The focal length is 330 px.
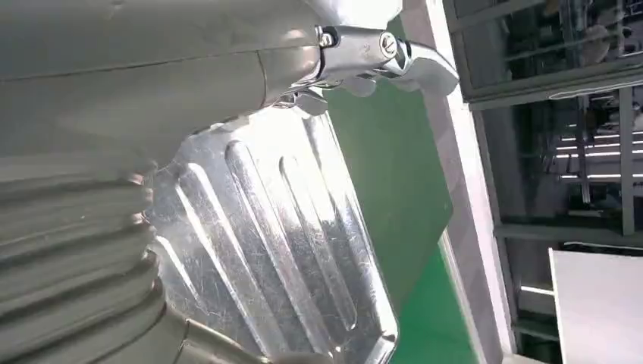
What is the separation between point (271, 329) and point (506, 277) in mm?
2655

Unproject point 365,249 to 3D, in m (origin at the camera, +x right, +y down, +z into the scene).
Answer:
(0.041, 0.070, 0.340)

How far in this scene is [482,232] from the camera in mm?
2402

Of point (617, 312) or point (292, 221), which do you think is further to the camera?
point (617, 312)

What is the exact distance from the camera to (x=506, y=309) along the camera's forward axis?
2.45 m

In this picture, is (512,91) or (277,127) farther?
(512,91)

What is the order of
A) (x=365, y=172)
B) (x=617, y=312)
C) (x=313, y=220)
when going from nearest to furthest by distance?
(x=313, y=220) < (x=365, y=172) < (x=617, y=312)

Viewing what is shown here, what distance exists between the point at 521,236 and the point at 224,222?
2.48 metres

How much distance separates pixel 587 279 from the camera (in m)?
1.91

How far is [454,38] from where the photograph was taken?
216.8cm

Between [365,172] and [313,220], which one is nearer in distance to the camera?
[313,220]

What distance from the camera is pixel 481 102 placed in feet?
7.15

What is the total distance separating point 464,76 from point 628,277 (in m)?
1.52

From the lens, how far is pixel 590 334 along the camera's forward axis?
1976 millimetres

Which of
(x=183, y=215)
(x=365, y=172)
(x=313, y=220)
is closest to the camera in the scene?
(x=183, y=215)

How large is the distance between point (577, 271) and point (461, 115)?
1.20 meters

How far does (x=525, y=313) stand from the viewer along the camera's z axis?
243.8cm

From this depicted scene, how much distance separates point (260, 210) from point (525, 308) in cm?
284.3

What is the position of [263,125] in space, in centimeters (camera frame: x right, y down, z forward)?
(-5.1, -4.6, 26.1)

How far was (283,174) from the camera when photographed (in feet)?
0.91

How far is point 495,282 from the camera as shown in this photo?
8.084ft

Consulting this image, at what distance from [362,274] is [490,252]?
243.9 cm

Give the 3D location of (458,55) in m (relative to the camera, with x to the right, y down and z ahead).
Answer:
(0.893, -0.865, 2.196)
